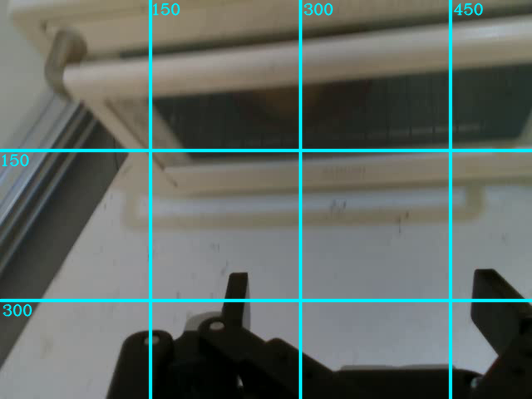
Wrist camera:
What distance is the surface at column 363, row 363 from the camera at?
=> 50.0 centimetres
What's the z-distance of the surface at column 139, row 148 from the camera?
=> 51.8 centimetres
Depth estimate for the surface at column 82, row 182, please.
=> 67.5 centimetres
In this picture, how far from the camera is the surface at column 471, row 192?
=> 55.1 centimetres
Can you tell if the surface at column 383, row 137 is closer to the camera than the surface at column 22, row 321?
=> Yes
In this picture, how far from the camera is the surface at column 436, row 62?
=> 30.3 centimetres
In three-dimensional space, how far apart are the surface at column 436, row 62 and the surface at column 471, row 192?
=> 28.6 centimetres
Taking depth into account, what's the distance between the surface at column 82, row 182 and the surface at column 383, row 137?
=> 40.5 centimetres
